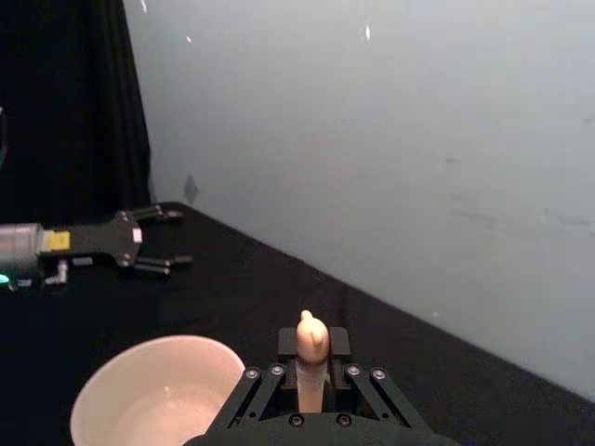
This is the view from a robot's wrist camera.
Input: Need depth of the spot at pixel (72,368) from the camera. Use inches. Just the number.
Output: 15.8
Input: The spot at pixel (72,368) from the spot at pixel (350,27), distance? Use inches. Just the number.
Output: 20.7
Input: Which is the more distant of the spot at pixel (311,104) and the spot at pixel (52,392)?
Output: spot at pixel (311,104)
Input: closer to camera: the spot at pixel (388,368) or the spot at pixel (174,137)?
Output: spot at pixel (388,368)
Input: What's the camera depth reading for the spot at pixel (350,27)? Use inches. Just the number.
Output: 18.5
Input: i need the depth for the spot at pixel (404,358)
Use inches. Just the number.
Output: 16.8
Input: How far does the spot at pixel (311,104) sit from the spot at pixel (52,392)? Use inches. Just the number.
Output: 18.9
